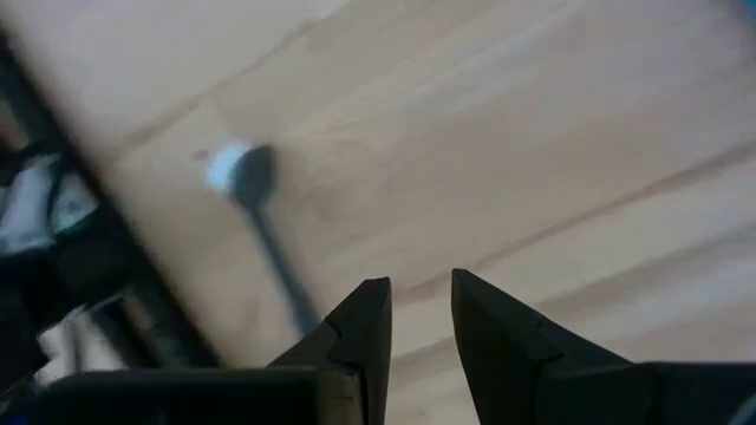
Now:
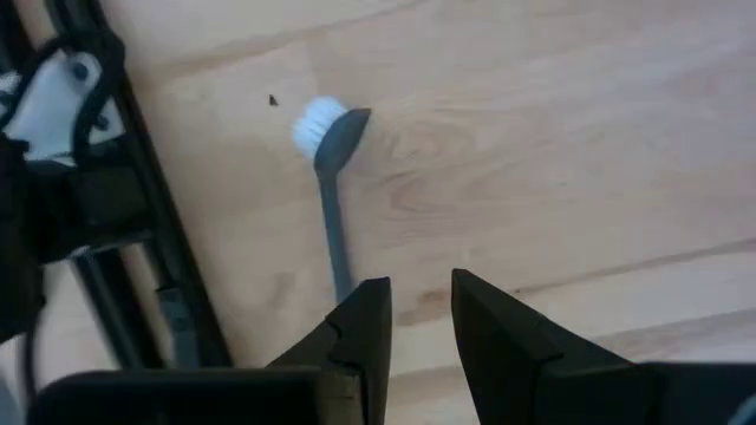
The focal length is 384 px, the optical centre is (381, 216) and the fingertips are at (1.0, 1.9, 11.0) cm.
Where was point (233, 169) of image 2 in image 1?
[185, 217]
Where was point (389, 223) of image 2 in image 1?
[321, 235]
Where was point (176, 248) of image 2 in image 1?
[158, 294]
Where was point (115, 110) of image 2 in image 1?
[83, 192]
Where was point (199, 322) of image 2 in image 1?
[192, 350]
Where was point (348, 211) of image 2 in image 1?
[284, 232]
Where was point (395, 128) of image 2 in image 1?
[301, 150]
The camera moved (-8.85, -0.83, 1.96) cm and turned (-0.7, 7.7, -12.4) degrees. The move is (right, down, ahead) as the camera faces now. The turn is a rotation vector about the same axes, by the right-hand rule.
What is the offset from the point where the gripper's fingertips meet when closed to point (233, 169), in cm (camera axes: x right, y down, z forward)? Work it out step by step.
In image 1: (185, 217)
Lens distortion: small
Without the rotation = (185, 217) rotated by (0.7, -7.7, 12.4) degrees = (120, 161)
Parallax in x = 120 - 233 = -113 px
Pixels from centre = 120 - 381 = -261 px
Depth = (focal length * move right - pixels from centre * move ahead) / parallax = (384 * (-8.85) - (-261) * 1.96) / (-113) = (-3398.4 - (-511.56)) / (-113) = -2886.84 / (-113) = 25.5 cm
Right of the camera = (x - centre x) * depth / focal length = (233 - 381) * 25.5 / 384 = -9.8 cm
Down from the camera = (y - centre y) * depth / focal length = (169 - 216) * 25.5 / 384 = -3.1 cm
From the fingertips = (right, down, depth) - fingertips = (-9.8, -3.1, 25.5) - (1.0, 1.9, 11.0) = (-10.8, -5.0, 14.5) cm
Would the fingertips close on that exact spot? no
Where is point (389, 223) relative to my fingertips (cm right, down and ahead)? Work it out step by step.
In image 1: (321, 235)
Lens distortion: small
Without the rotation = (321, 235) rotated by (0.7, -7.7, 12.4) degrees = (265, 211)
Parallax in x = 265 - 389 = -124 px
Pixels from centre = 265 - 381 = -116 px
Depth = (focal length * move right - pixels from centre * move ahead) / parallax = (384 * (-8.85) - (-116) * 1.96) / (-124) = (-3398.4 - (-227.36)) / (-124) = -3171.04 / (-124) = 25.6 cm
Right of the camera = (x - centre x) * depth / focal length = (389 - 381) * 25.6 / 384 = 0.5 cm
Down from the camera = (y - centre y) * depth / focal length = (223 - 216) * 25.6 / 384 = 0.5 cm
From the fingertips = (right, down, depth) - fingertips = (0.5, 0.5, 25.6) - (1.0, 1.9, 11.0) = (-0.5, -1.4, 14.6) cm
Would the fingertips close on that exact spot? no
